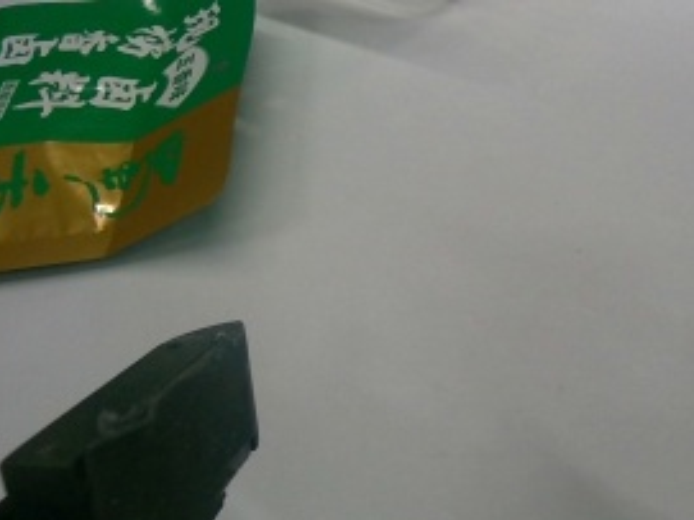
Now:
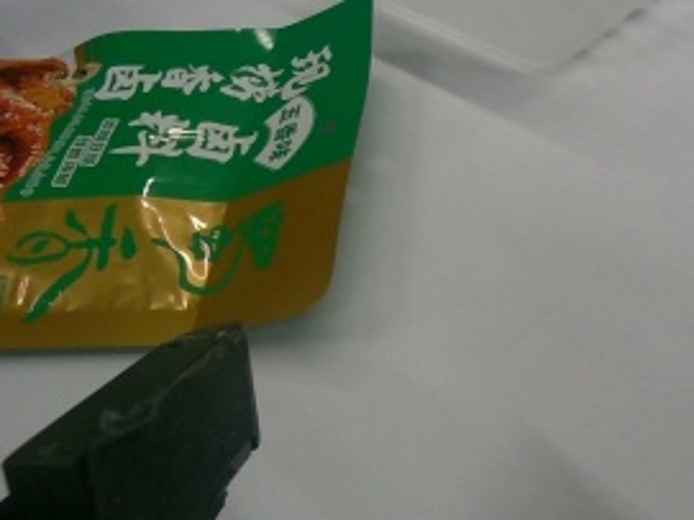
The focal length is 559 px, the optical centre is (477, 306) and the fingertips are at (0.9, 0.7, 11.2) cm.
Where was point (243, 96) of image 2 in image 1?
[140, 53]
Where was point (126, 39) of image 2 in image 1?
[17, 13]
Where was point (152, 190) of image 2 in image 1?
[59, 137]
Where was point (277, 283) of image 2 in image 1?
[182, 190]
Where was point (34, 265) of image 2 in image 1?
out of view
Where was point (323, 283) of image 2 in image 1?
[220, 180]
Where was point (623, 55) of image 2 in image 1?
out of view
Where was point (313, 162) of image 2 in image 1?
[207, 94]
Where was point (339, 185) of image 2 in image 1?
[229, 108]
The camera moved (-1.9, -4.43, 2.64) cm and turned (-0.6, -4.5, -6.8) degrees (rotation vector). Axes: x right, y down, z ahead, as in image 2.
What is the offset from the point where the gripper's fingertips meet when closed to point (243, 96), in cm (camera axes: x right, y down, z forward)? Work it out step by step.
Same point in image 1: (140, 53)
Lens distortion: small
With the camera's turn undone = (140, 53) rotated by (0.6, 4.5, 6.8) degrees = (227, 22)
Parallax in y = 22 - 96 = -74 px
Pixels from centre = 22 - 306 = -284 px
Depth = (focal length * move down - pixels from centre * move ahead) / parallax = (559 * (-4.43) - (-284) * 2.64) / (-74) = (-2476.37 - (-749.76)) / (-74) = -1726.61 / (-74) = 23.3 cm
Right of the camera ≈ -9.9 cm
Down from the camera ≈ -8.9 cm
Offset = (right, down, depth) - fingertips = (-9.9, -8.9, 23.3) - (0.9, 0.7, 11.2) = (-10.8, -9.6, 12.1) cm
Would the fingertips close on that exact spot? no
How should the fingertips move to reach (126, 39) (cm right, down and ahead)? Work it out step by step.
Same point in image 1: (17, 13)
Lens distortion: small
With the camera's turn undone = (17, 13) rotated by (0.6, 4.5, 6.8) degrees = (119, -25)
Parallax in y = -25 - 39 = -64 px
Pixels from centre = -25 - 306 = -331 px
Depth = (focal length * move down - pixels from centre * move ahead) / parallax = (559 * (-4.43) - (-331) * 2.64) / (-64) = (-2476.37 - (-873.84)) / (-64) = -1602.53 / (-64) = 25.0 cm
Right of the camera ≈ -15.9 cm
Down from the camera ≈ -12.1 cm
Offset = (right, down, depth) - fingertips = (-15.9, -12.1, 25.0) - (0.9, 0.7, 11.2) = (-16.8, -12.8, 13.8) cm
Would the fingertips close on that exact spot? no
